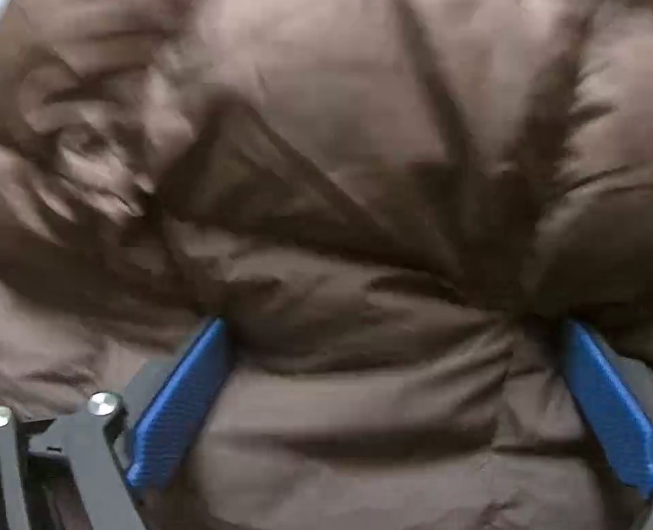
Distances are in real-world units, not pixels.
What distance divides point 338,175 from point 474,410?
6.0 centimetres

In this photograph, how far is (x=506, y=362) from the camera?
3.54 inches

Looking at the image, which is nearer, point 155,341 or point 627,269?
point 627,269

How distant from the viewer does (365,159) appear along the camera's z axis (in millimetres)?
83

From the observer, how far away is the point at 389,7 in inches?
3.11

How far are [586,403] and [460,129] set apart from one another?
2.68 inches

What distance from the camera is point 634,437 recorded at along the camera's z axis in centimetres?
6.0

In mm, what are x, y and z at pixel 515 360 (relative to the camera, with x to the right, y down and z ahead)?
(43, 24, 91)

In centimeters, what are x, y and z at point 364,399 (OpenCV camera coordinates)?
(0.7, 3.0, 9.0)

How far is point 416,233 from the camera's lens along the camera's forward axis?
86 millimetres

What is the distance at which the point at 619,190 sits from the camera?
0.069 m

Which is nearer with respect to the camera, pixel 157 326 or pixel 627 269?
pixel 627 269

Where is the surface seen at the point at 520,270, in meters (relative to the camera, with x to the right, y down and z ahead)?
(0.043, 0.002, 0.087)

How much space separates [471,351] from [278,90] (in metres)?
0.071

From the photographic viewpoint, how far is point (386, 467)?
0.287 ft

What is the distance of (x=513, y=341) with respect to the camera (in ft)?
0.297

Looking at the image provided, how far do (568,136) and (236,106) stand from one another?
73 mm

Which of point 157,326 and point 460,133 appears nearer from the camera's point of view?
point 460,133

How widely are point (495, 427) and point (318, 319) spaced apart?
4.8 cm

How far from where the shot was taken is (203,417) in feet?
0.309

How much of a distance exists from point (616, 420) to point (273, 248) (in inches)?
3.29
